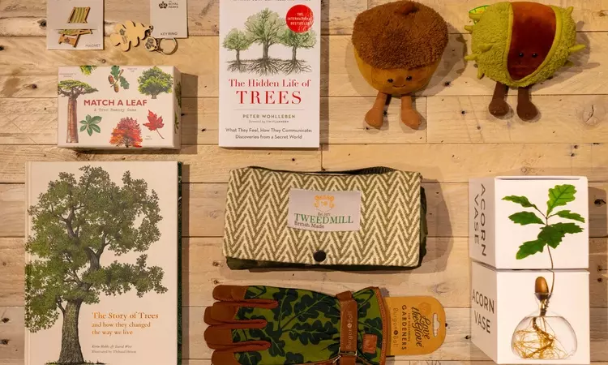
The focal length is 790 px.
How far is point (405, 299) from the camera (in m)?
1.071
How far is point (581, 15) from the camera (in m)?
1.084
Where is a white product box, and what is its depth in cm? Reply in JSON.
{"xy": [119, 106], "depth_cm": 105.0}
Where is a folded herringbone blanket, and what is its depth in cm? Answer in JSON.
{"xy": [324, 219], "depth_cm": 103.7}
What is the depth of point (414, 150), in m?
1.085
